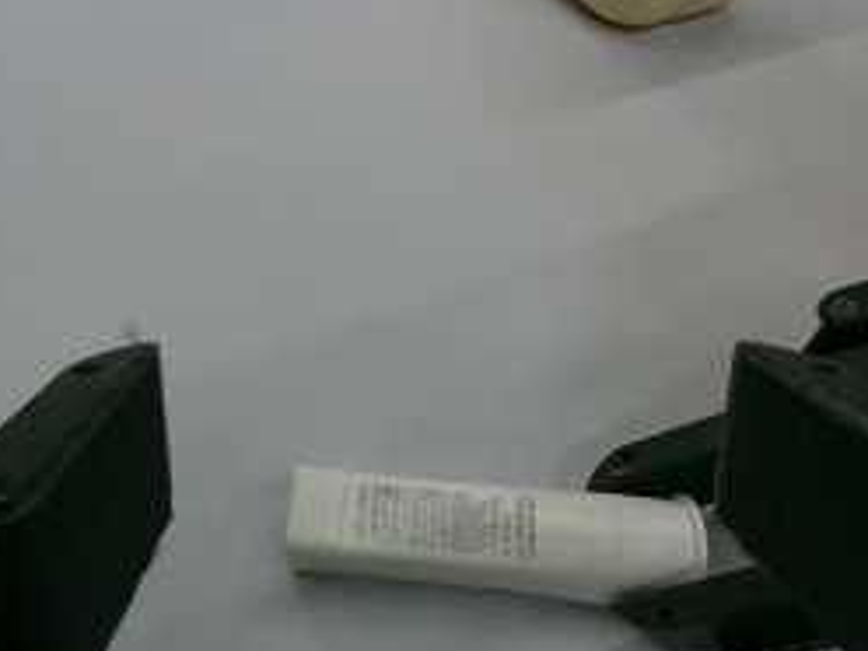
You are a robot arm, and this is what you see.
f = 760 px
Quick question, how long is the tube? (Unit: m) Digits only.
0.088
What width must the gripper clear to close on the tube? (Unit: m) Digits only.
0.021
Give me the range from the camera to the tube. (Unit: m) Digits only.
0.160
